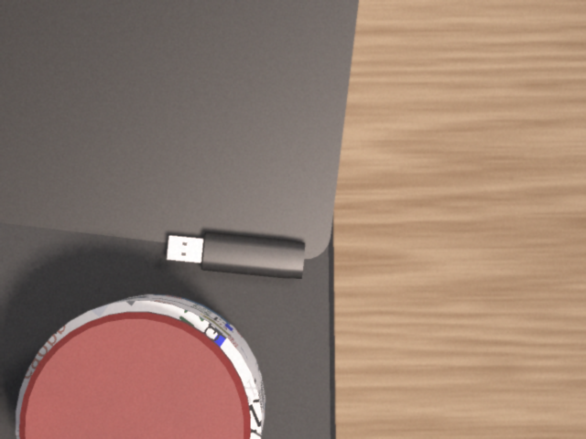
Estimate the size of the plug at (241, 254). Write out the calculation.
Physical size ~ 4.7 cm
Edges: (167, 247), (303, 260)
Size in pixels = sqrt((303 - 167)**2 + (260 - 247)**2) = 137 px
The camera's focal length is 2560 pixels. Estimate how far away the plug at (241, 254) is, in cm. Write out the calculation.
Distance = focal length * physical size / size in pixels = 2560 * 4.7 / 137 = 87.8 cm
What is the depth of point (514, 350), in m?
1.744
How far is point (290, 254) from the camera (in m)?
0.876
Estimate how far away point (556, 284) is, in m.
1.745
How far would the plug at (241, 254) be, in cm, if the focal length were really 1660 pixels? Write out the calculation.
Distance = focal length * physical size / size in pixels = 1660 * 4.7 / 137 = 56.9 cm
